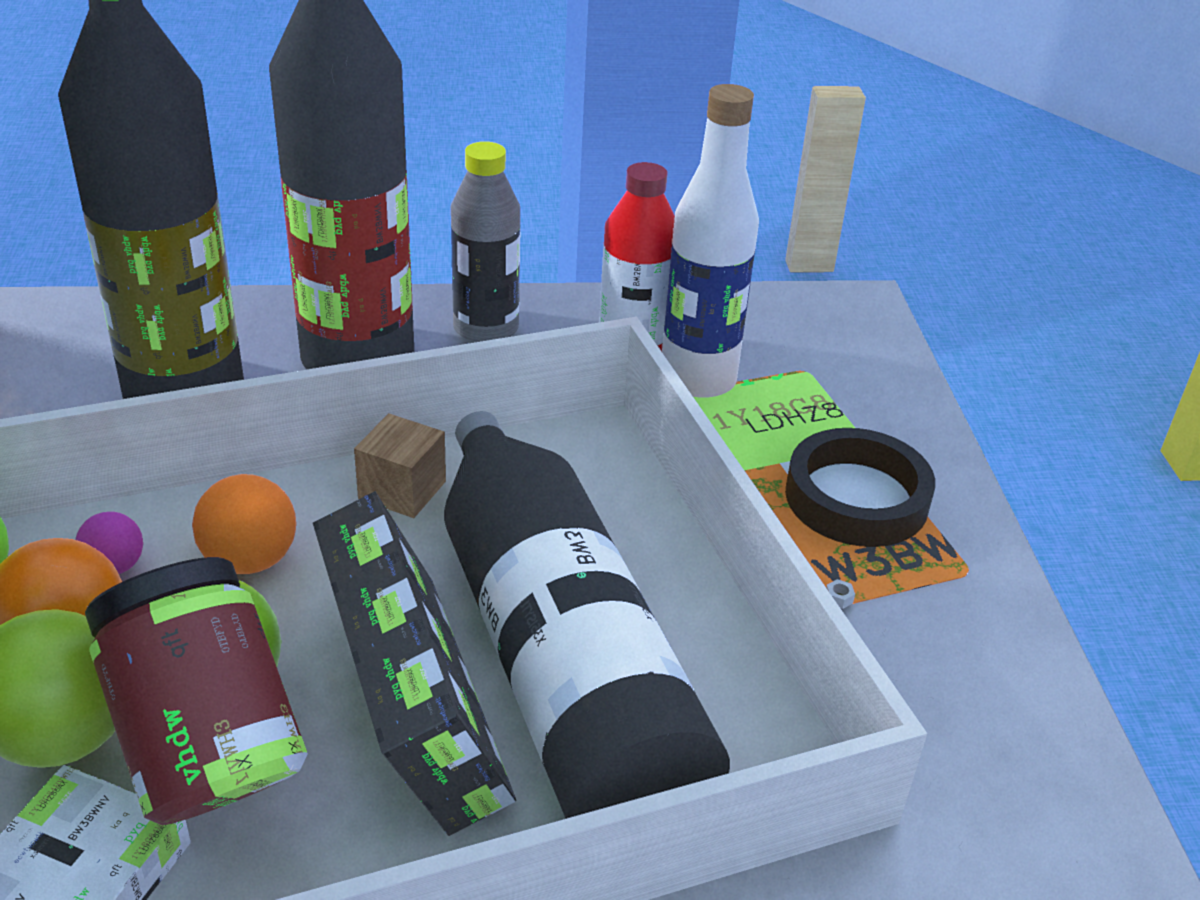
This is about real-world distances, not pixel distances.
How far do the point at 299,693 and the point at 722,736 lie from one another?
9.57 inches

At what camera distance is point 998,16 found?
3522 mm

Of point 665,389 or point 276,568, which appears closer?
point 276,568

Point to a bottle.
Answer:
(485,247)

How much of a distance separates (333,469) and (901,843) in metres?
0.45

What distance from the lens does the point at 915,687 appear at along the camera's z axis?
31.45 inches

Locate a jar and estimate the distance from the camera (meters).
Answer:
(192, 689), 0.618 meters

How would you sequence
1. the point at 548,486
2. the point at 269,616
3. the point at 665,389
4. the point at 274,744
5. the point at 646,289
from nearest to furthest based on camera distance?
the point at 274,744
the point at 269,616
the point at 548,486
the point at 665,389
the point at 646,289

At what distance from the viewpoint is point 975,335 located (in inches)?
104.40

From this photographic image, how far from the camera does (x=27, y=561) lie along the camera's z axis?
2.419ft

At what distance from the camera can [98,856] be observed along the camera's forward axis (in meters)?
0.65

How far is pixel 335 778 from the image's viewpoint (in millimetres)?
723

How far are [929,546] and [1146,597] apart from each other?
135.8 centimetres

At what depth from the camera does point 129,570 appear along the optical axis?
0.84m

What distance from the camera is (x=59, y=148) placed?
10.095 ft

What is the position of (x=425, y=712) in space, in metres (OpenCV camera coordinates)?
(-0.084, 0.127, 0.646)

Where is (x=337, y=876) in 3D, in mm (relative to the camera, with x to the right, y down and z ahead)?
(-133, 216, 676)

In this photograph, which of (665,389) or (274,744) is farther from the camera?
(665,389)

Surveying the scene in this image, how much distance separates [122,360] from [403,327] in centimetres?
20.1
